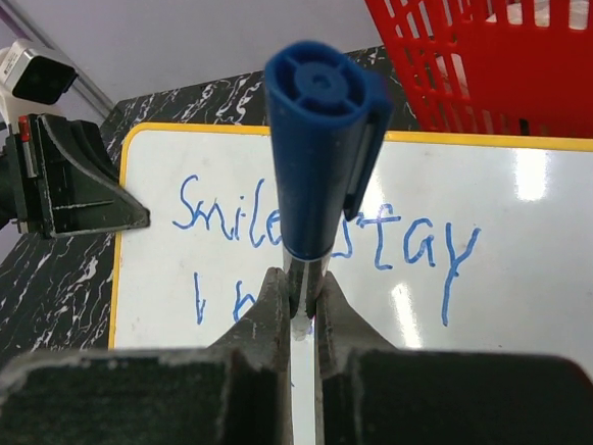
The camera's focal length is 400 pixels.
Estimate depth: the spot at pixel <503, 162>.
around 20.4 centimetres
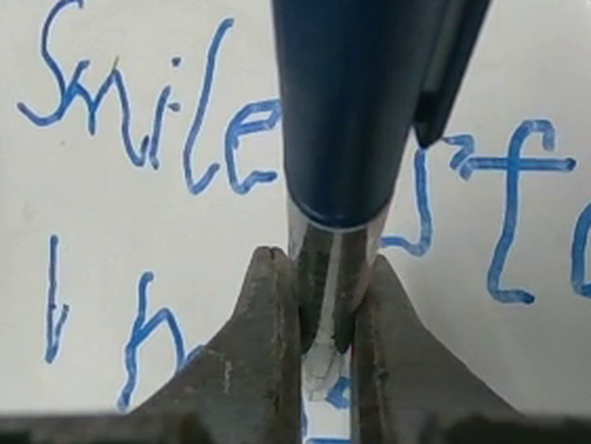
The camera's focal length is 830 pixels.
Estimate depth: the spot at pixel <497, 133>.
around 19.2 centimetres
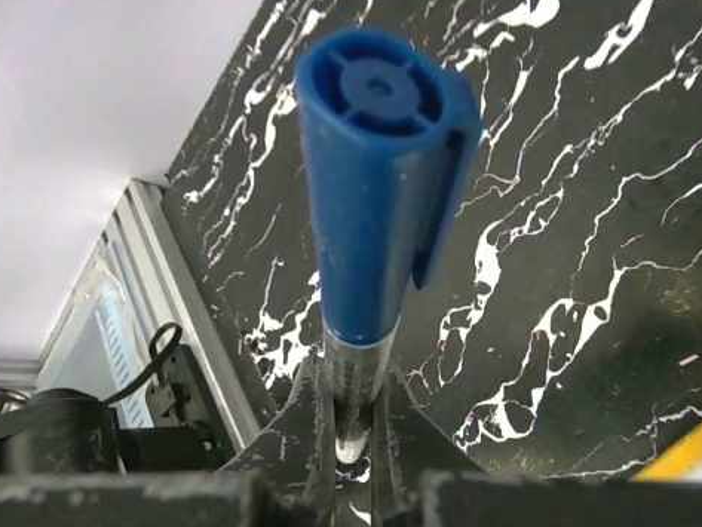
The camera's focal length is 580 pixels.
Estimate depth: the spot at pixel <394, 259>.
around 6.3 centimetres
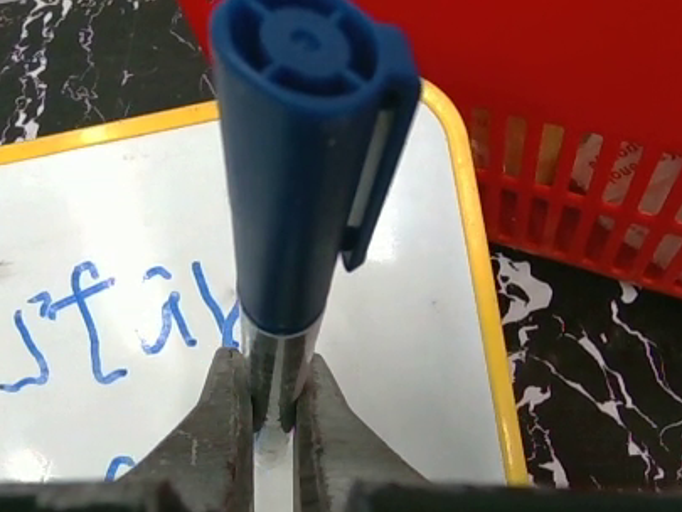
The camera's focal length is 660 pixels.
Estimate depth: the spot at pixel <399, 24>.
around 26.0 centimetres
